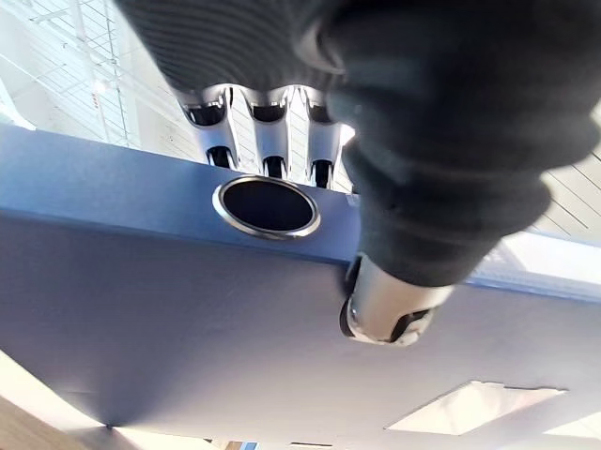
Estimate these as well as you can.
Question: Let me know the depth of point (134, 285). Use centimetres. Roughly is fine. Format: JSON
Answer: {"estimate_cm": 11}

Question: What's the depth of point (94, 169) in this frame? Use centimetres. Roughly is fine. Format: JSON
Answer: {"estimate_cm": 12}

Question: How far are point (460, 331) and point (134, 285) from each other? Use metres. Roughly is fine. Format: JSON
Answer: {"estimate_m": 0.15}

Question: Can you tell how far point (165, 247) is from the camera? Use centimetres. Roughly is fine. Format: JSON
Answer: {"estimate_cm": 10}

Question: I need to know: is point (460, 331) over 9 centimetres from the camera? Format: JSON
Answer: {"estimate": true}

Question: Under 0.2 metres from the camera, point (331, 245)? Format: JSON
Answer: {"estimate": true}

